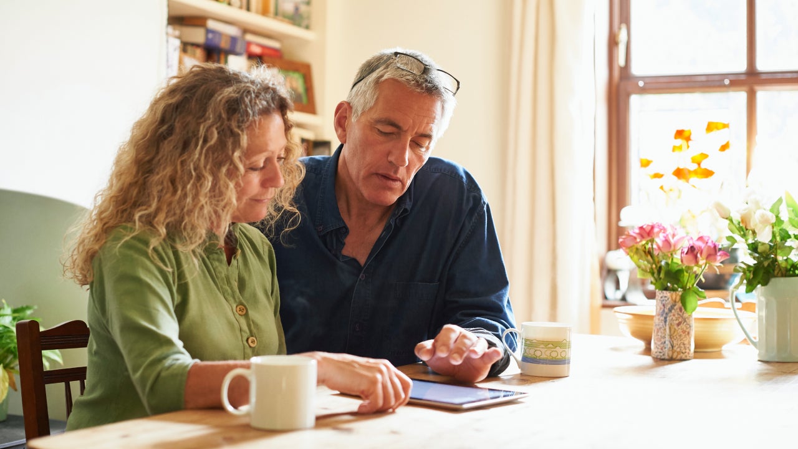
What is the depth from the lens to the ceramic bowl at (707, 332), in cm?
193.8
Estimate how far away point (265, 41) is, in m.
3.755
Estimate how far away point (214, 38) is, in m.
3.420
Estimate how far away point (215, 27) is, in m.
3.455
